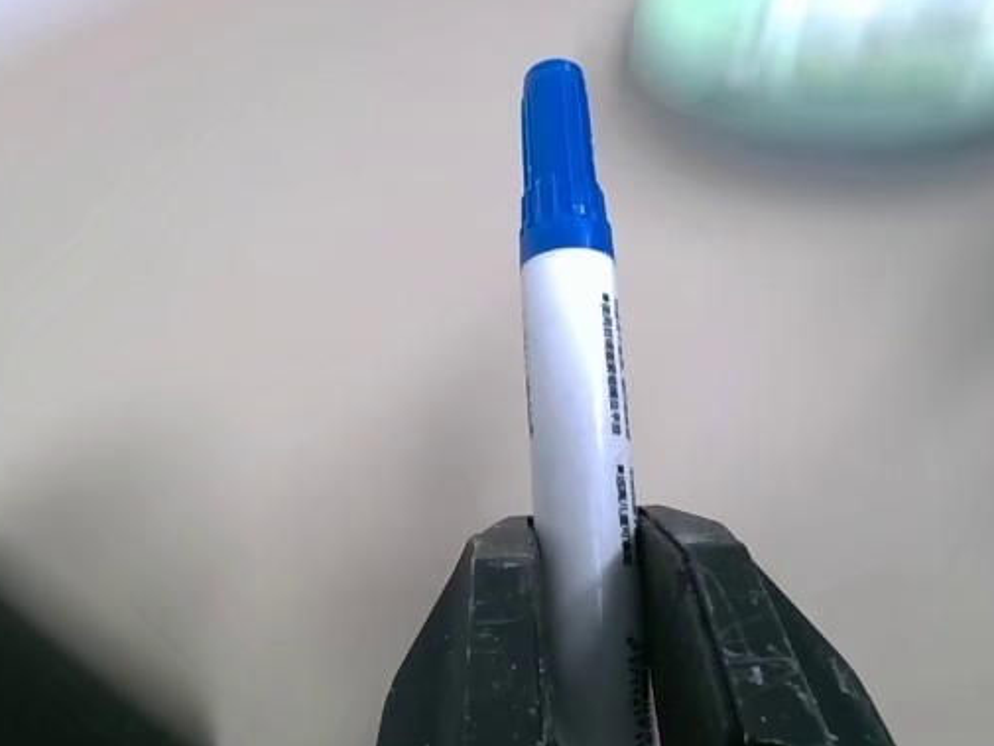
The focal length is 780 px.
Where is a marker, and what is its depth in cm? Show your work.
Pixel: (571, 410)
Opposite edges: (533, 489), (633, 481)
Size in pixels = sqrt((633 - 533)**2 + (489 - 481)**2) = 100 px
Actual size ~ 1.3 cm
Distance = focal length * actual size / size in pixels = 780 * 1.3 / 100 = 10.1 cm
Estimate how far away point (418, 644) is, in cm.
7.7
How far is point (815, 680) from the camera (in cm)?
6.7
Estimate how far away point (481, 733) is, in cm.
6.2
